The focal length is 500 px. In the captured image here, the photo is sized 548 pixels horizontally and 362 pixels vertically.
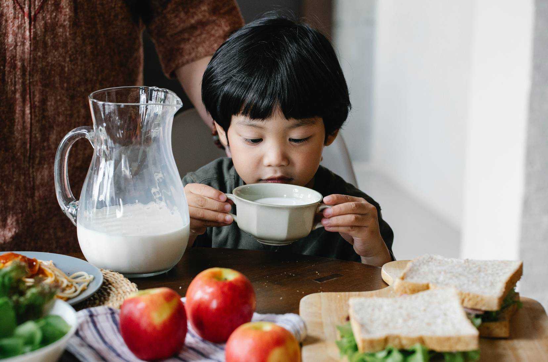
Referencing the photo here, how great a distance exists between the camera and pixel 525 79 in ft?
7.59

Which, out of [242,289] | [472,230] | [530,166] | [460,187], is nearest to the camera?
[242,289]

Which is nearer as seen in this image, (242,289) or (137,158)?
(242,289)

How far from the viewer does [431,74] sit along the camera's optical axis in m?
4.17

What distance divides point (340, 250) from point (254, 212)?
51 centimetres

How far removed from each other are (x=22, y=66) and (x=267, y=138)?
66cm

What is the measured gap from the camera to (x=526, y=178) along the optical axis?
2326 mm

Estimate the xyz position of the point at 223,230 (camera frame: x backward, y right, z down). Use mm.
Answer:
(-1391, -140, 136)

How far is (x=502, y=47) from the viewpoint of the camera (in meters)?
2.54

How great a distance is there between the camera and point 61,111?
1354 millimetres

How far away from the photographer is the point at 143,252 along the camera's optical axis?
861mm

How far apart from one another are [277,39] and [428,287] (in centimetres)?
72

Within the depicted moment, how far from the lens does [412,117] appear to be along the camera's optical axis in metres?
4.47

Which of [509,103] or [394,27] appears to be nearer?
[509,103]

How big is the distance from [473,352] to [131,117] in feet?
2.04

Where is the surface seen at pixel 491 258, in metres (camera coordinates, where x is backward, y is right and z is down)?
(-2.69, 1.16, 0.41)

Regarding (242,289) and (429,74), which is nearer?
(242,289)

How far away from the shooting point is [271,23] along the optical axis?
1.30m

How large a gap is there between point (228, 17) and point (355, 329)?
3.70 ft

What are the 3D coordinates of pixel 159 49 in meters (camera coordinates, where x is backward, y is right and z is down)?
(-1.54, -0.35, -0.40)

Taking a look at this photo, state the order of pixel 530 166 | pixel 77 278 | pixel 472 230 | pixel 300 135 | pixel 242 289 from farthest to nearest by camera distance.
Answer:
pixel 472 230, pixel 530 166, pixel 300 135, pixel 77 278, pixel 242 289

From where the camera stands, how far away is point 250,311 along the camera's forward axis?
0.70 m

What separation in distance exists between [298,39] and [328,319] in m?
0.75
